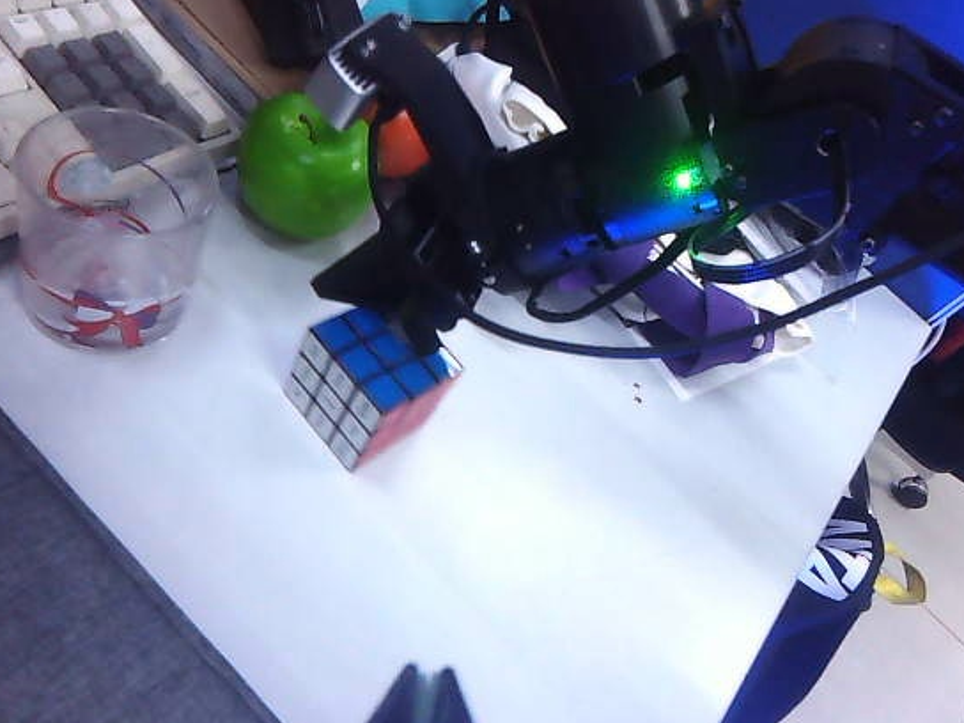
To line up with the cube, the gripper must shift left.
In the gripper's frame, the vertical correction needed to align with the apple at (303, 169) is 4 centimetres down.
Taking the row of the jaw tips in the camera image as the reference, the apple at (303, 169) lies above it.
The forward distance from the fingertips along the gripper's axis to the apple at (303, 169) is 37 centimetres.
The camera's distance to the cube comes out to 37 centimetres.
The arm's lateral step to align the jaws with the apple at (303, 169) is 10 centimetres to the left.
